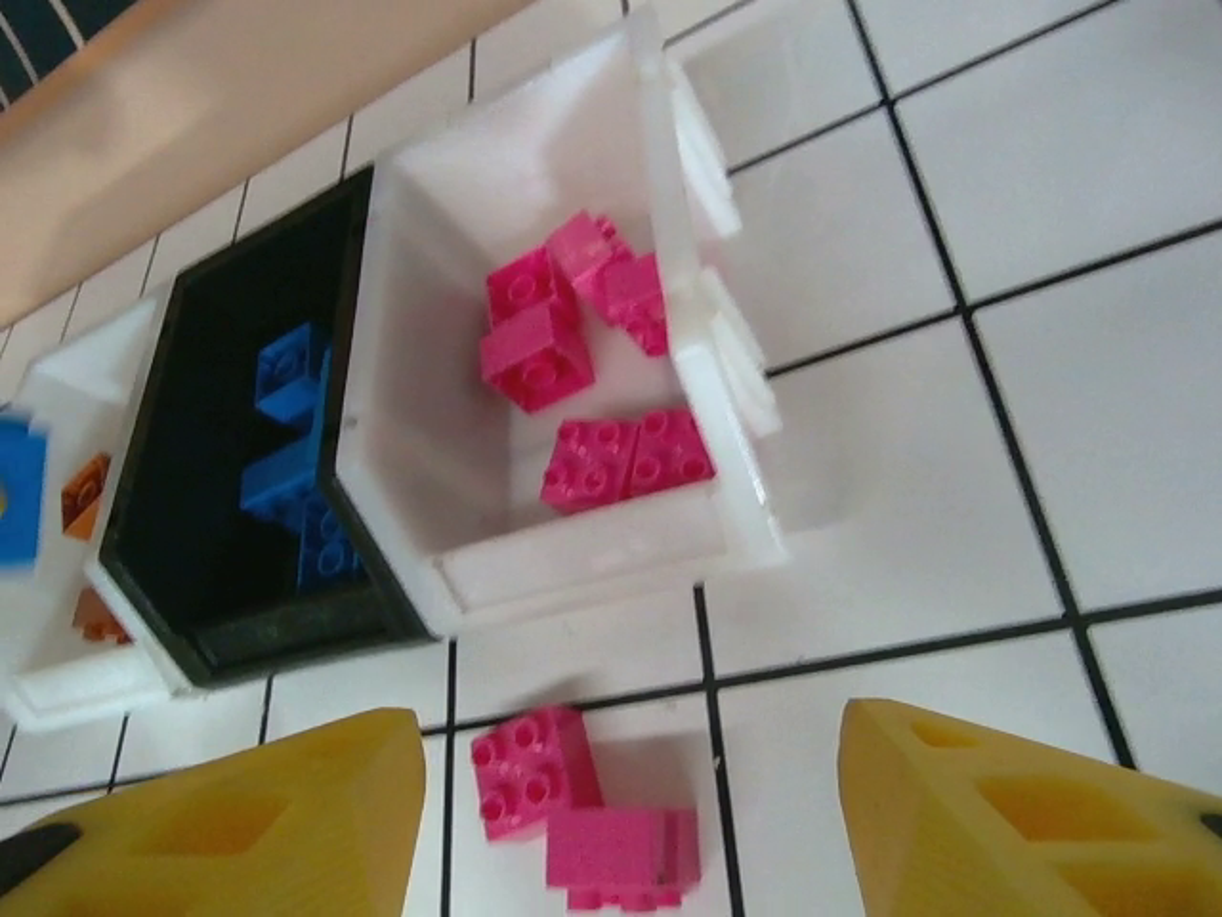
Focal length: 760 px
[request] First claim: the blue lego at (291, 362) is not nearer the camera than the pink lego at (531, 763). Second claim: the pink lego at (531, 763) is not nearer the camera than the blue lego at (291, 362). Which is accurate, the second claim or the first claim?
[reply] the first claim
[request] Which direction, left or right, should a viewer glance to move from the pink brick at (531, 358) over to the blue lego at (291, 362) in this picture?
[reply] left
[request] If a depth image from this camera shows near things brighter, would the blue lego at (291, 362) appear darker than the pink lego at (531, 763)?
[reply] yes
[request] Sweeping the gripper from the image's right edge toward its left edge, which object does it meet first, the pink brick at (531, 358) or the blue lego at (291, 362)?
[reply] the pink brick
